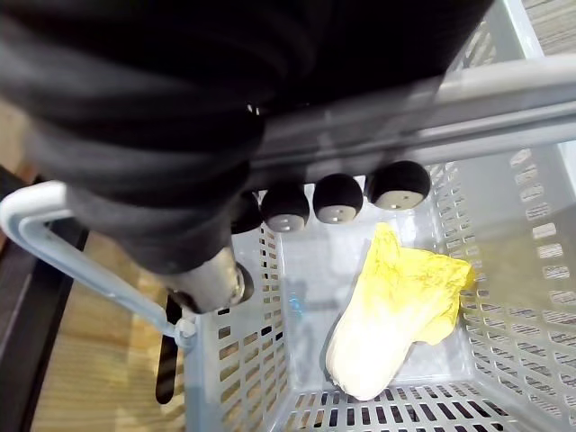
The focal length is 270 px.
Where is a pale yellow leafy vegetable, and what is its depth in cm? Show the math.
Position in the image: (402, 305)
Edge pixels: (363, 400), (426, 251)
Apparent span = sqrt((426 - 363)^2 + (400 - 251)^2) = 162 px
Physical span: about 16.3 cm
Depth = focal length * physical span / apparent span = 270 * 16.3 / 162 = 27.2 cm
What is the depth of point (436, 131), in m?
0.08
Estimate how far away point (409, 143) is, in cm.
8.0
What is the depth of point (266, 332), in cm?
28.7
